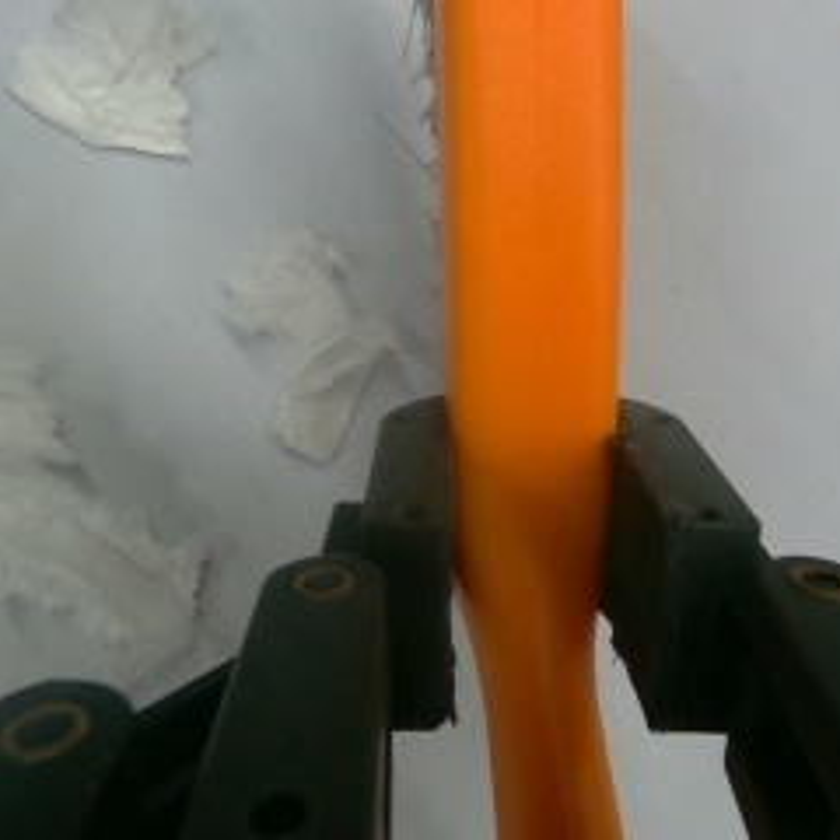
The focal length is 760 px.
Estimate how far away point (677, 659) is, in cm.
7.7
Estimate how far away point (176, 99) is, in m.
0.183
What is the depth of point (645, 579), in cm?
8.2
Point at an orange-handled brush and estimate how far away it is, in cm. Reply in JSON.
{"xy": [526, 54], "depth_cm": 8.4}
